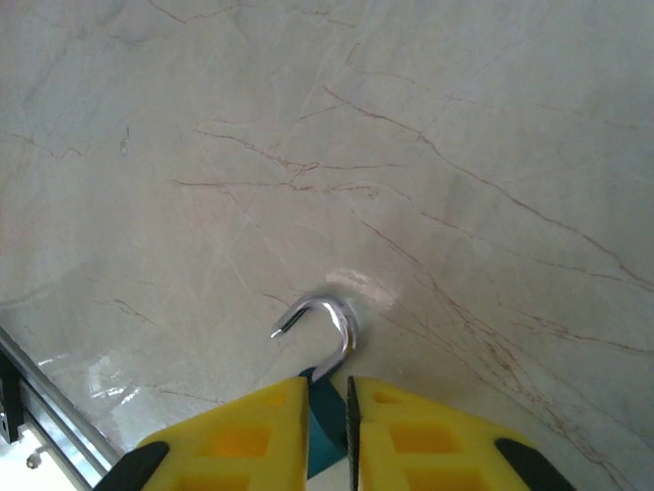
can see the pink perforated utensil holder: No
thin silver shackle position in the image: (x=345, y=325)
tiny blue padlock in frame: Yes
